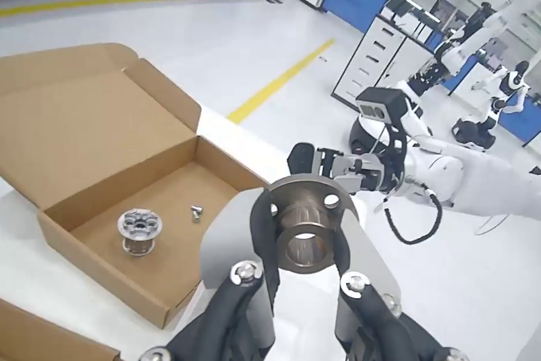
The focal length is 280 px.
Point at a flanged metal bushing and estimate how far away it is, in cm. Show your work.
Location: (138, 226)
Edges: (139, 208), (139, 256)
Size in the image = 256 - 208 = 48 px
Actual size: about 7.4 cm
Depth = focal length * actual size / size in the image = 280 * 7.4 / 48 = 43.2 cm
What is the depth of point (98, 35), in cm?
183.3
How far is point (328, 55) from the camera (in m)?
3.92
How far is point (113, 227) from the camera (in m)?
0.43
